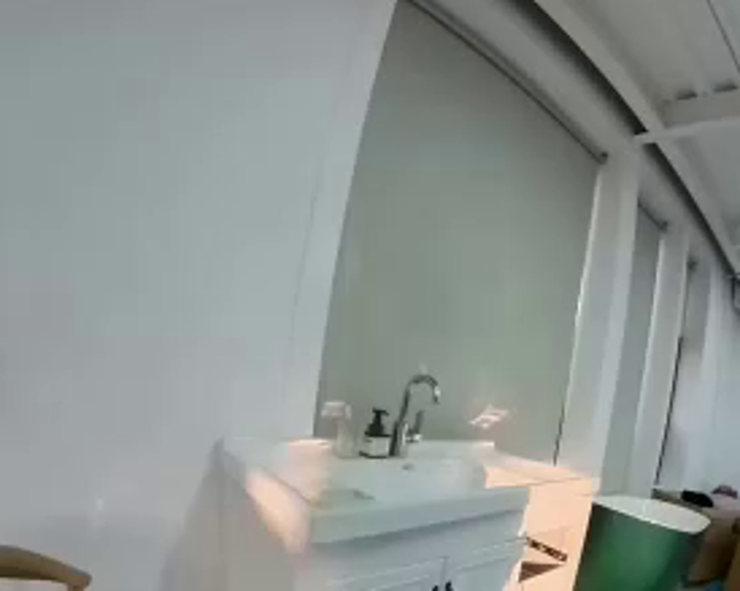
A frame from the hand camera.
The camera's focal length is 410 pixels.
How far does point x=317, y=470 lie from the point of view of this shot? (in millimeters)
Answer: 1010 mm
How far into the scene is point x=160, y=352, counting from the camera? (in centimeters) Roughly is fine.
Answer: 95 cm
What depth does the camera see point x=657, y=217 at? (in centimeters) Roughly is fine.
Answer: 289 cm
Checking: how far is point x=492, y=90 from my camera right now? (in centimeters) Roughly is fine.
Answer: 189 cm
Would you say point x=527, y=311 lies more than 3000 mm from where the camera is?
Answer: no
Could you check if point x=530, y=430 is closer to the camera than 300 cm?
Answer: yes
